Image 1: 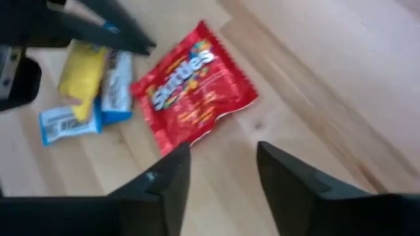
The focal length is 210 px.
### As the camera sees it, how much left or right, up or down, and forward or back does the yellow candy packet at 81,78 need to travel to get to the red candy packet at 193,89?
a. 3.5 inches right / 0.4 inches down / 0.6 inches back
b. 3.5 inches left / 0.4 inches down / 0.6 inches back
a

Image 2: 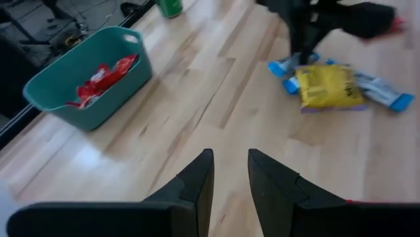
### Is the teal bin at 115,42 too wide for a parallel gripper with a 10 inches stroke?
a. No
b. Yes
a

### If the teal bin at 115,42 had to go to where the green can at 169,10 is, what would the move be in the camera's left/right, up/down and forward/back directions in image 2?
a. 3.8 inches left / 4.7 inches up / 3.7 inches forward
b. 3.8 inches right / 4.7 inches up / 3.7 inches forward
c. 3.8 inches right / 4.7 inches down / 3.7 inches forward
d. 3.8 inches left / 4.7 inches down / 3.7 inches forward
b

